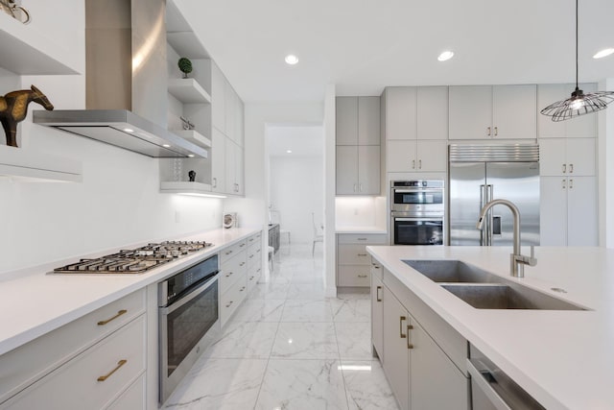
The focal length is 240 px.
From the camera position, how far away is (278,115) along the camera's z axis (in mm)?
3898

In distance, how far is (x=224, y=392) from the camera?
1653mm

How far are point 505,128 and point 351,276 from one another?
295cm

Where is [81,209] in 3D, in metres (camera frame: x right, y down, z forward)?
(-1.41, 0.03, 1.52)

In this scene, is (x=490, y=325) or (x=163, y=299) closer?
(x=490, y=325)

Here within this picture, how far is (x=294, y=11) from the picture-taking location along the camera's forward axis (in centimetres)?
209

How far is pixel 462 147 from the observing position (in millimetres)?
3316

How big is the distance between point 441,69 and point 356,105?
1165 mm

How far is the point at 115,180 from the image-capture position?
1.80m

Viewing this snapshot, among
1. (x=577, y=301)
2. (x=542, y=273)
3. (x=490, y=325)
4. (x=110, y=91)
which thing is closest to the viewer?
(x=490, y=325)

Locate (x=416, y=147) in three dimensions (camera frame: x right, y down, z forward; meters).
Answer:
(1.53, -0.80, 3.40)

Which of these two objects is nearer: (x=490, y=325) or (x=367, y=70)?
(x=490, y=325)

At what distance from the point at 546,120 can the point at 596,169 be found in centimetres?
94

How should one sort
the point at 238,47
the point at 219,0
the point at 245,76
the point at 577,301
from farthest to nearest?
1. the point at 245,76
2. the point at 238,47
3. the point at 219,0
4. the point at 577,301

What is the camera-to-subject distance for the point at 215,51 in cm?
264

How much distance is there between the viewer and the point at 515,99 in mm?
3357

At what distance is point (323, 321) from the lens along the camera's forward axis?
8.68ft

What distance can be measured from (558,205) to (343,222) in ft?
9.66

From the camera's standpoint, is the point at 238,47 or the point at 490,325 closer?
the point at 490,325

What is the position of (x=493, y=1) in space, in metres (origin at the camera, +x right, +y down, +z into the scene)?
(1.54, -1.68, 2.01)

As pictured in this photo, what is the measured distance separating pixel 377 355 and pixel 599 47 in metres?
3.97

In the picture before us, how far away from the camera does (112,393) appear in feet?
3.38

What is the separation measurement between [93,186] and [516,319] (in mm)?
2274
